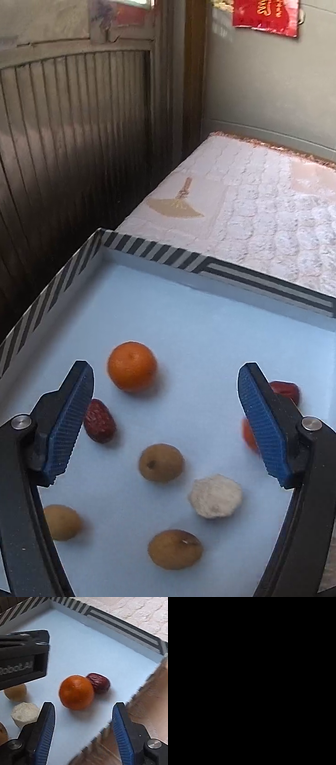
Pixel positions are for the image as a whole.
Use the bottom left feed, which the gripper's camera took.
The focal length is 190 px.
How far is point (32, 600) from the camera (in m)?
0.293
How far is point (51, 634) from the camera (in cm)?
27.3
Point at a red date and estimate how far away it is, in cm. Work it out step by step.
Location: (98, 682)
Opposite edges: (94, 672), (105, 692)
Apparent size = sqrt((105 - 94)^2 + (692 - 672)^2) = 23 px
Actual size ≈ 2.4 cm
Distance = focal length * actual size / apparent size = 190 * 2.4 / 23 = 19.8 cm
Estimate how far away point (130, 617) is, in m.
0.295
